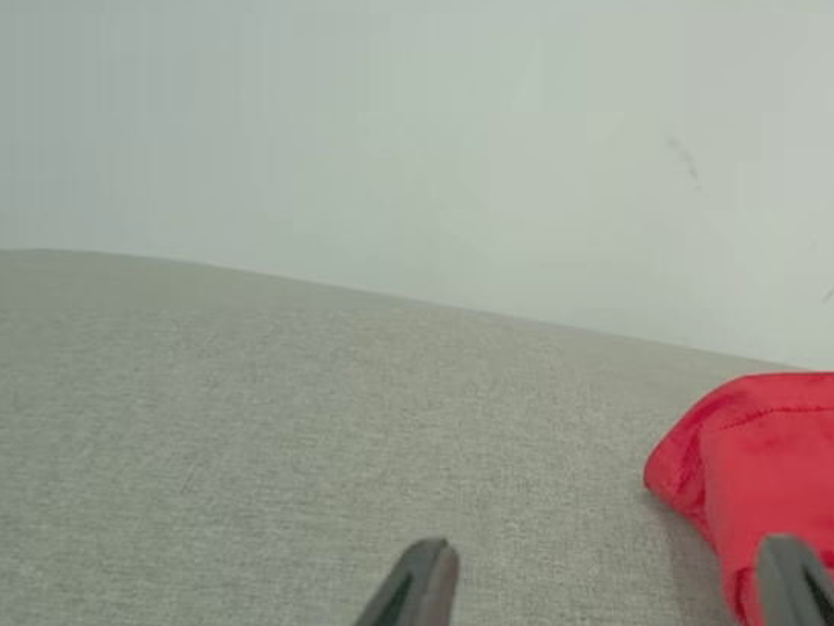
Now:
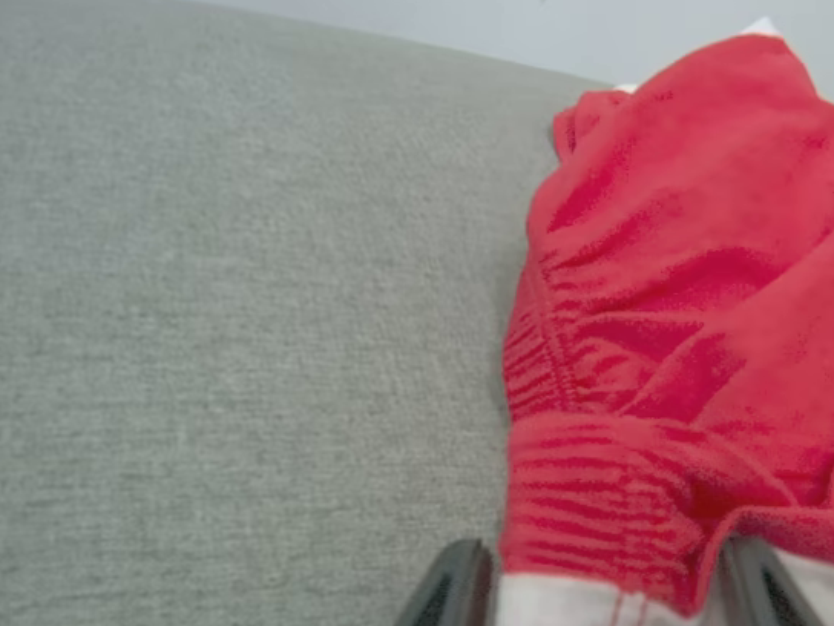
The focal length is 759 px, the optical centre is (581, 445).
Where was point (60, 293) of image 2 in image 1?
[526, 596]
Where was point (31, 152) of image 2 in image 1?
[493, 476]
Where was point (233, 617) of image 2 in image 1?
out of view
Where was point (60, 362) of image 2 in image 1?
out of view
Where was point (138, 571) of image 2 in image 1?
out of view
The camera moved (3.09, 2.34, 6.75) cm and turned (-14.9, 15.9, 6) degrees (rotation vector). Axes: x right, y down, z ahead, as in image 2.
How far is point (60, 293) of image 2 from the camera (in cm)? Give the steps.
Same point in image 1: (526, 596)
Lens distortion: too large to triangulate
Depth ≈ 15.9 cm
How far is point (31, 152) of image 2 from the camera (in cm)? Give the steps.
Same point in image 1: (493, 476)
Lens distortion: too large to triangulate
Depth ≈ 19.2 cm
